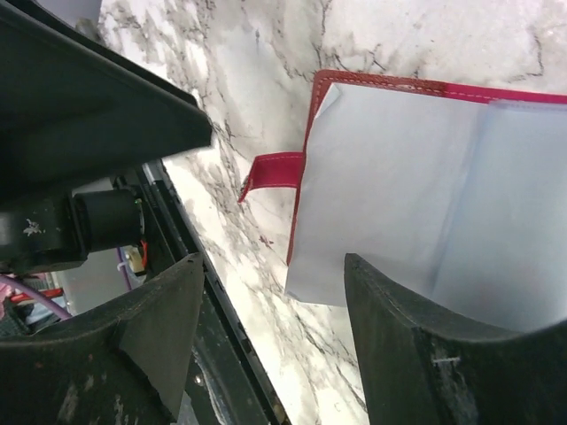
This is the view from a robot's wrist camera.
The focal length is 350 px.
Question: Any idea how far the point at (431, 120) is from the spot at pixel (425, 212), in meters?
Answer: 0.038 m

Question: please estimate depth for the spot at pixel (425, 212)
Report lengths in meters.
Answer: 0.147 m

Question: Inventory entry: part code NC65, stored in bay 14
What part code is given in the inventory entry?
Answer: NC65

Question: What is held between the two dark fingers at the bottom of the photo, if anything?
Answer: Nothing

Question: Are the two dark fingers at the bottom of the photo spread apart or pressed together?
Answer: The two fingers are spread apart.

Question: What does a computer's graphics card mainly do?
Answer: It produces the images that are shown on the screen.

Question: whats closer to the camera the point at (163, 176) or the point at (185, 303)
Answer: the point at (185, 303)

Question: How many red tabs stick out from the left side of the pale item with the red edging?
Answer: One

